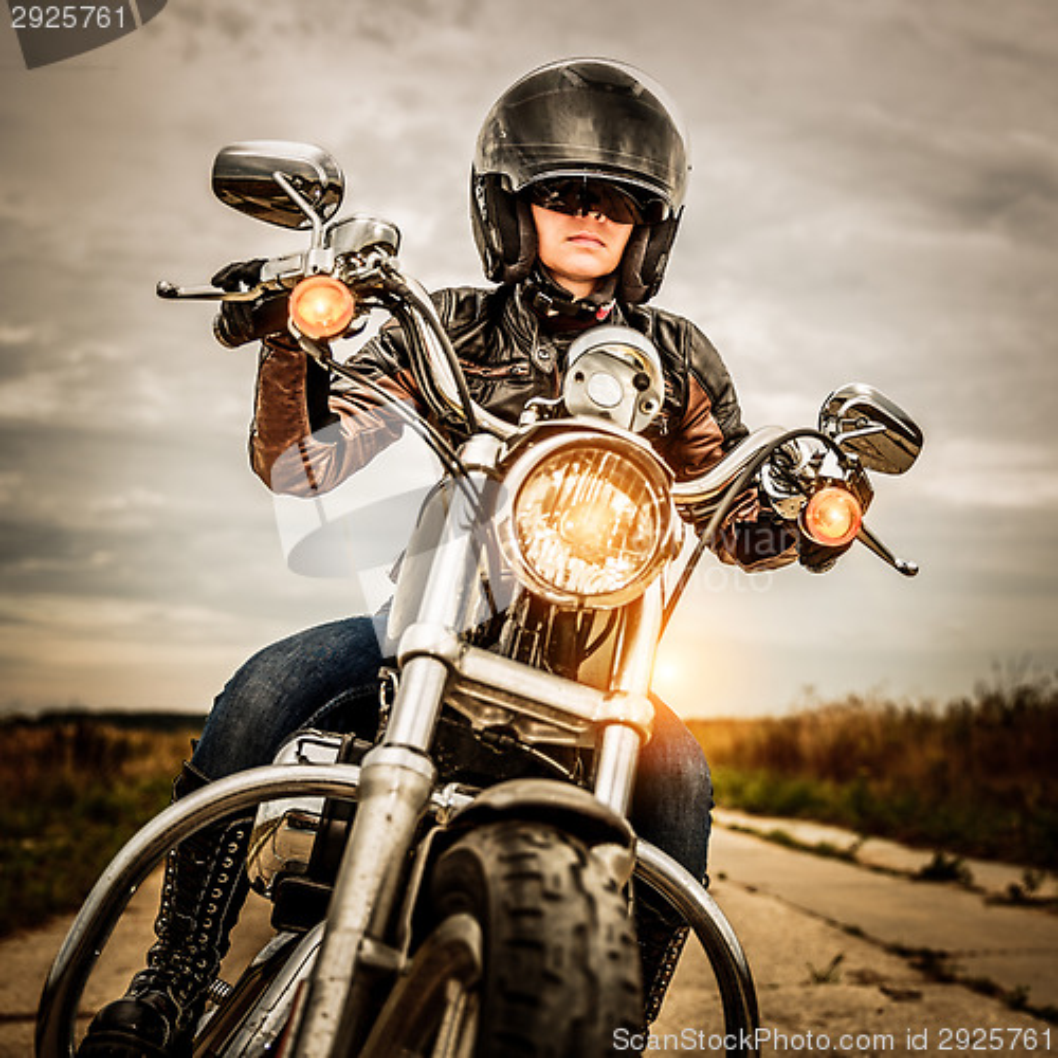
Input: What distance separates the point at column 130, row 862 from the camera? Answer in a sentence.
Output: The photo places the point at column 130, row 862 at a depth of 1.48 m.
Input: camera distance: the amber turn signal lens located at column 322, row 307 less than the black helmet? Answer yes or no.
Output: Yes
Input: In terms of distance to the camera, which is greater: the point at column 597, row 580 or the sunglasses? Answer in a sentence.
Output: Comparing how far the point at column 597, row 580 and the sunglasses are from the camera, the farther is the sunglasses.
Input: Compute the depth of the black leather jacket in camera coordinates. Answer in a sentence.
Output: The scene depth at the black leather jacket is 1.96 m.
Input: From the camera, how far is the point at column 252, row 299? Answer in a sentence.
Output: The point at column 252, row 299 is at a depth of 1.56 m.
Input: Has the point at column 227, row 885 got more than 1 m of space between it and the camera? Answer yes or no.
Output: Yes
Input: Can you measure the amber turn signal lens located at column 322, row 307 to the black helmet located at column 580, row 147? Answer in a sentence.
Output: As the crow flies, the amber turn signal lens located at column 322, row 307 to the black helmet located at column 580, row 147 is 0.51 m.
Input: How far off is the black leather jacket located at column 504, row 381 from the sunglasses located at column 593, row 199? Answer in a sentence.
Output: Going straight from the sunglasses located at column 593, row 199 to the black leather jacket located at column 504, row 381 covers 0.24 m.
